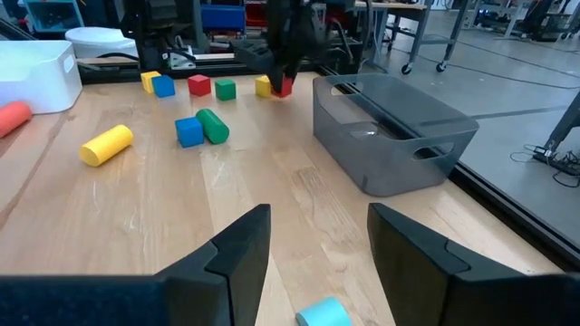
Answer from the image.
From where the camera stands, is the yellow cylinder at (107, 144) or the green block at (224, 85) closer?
The yellow cylinder, I think.
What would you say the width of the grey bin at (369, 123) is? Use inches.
7.9 in
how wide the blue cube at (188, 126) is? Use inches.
That'd be about 1.3 in.
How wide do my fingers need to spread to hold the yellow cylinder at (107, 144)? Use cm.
It's about 3.0 cm across.
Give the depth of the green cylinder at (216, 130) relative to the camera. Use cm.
40.8 cm from the camera.
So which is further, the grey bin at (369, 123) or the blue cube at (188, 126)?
The farther one is the grey bin.
